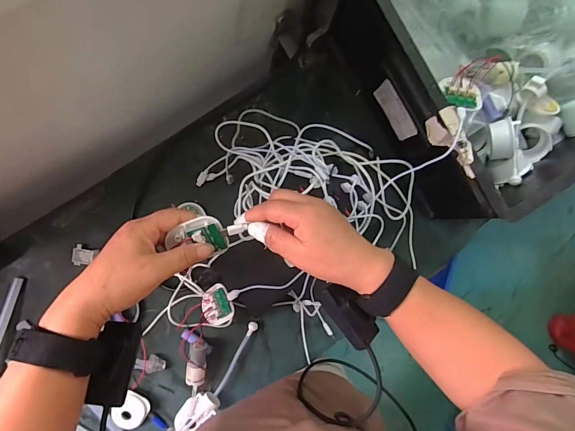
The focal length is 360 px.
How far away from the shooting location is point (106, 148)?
0.557m

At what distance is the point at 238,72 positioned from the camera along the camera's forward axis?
61.4 centimetres

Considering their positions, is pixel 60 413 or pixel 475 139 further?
pixel 475 139

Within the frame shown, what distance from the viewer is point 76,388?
10.76 inches

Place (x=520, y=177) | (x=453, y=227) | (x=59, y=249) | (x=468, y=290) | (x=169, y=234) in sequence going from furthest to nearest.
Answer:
(x=468, y=290) → (x=453, y=227) → (x=59, y=249) → (x=520, y=177) → (x=169, y=234)

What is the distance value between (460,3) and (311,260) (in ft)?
1.361

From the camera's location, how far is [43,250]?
502 mm

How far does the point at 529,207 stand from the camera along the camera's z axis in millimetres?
381

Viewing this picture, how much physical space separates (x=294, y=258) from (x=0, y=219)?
1.657 feet

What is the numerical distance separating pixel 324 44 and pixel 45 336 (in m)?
0.512

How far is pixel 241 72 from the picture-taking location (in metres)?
0.622

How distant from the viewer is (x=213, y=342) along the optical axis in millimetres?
538

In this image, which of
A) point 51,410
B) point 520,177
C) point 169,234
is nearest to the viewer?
point 51,410

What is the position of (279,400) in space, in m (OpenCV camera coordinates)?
(-0.010, 0.219, 0.423)

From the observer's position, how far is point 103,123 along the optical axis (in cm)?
51.2

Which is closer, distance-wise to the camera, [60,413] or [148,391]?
[60,413]

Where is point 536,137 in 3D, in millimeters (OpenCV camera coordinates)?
(364, -115, 523)

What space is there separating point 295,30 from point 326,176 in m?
0.276

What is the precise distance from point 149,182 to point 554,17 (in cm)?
60.5

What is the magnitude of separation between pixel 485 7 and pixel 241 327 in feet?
1.855

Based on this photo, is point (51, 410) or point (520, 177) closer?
point (51, 410)

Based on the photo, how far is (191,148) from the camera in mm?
540

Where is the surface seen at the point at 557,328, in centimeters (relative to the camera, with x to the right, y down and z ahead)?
(97.1, 40.6, 128.7)
